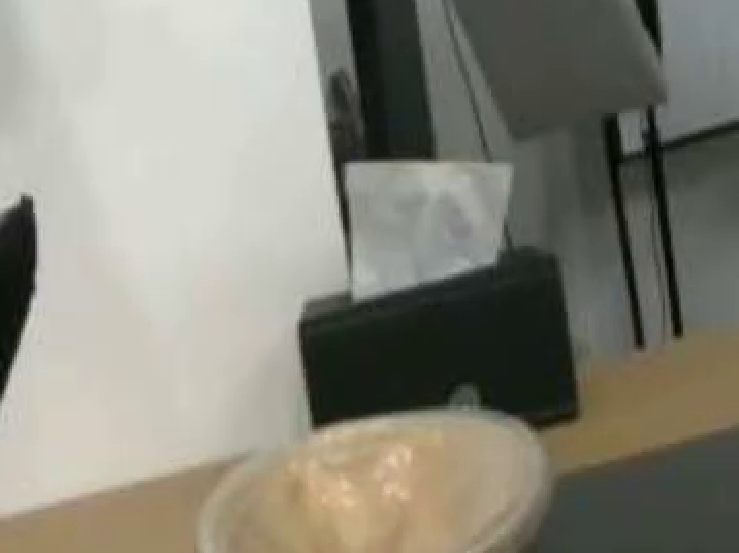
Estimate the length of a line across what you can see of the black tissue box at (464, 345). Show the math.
Real size ~ 19.3 cm
Opposite edges: (305, 367), (569, 332)
Size in the image = sqrt((569 - 305)**2 + (367 - 332)**2) = 266 px
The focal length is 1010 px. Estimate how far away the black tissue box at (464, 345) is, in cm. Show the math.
Distance = focal length * real size / size in the image = 1010 * 19.3 / 266 = 73.3 cm
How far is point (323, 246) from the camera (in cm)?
93.6
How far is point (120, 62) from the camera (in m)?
0.948
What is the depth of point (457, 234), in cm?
76.8
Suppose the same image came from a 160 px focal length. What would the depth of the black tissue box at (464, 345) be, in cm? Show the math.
Distance = focal length * real size / size in the image = 160 * 19.3 / 266 = 11.6 cm
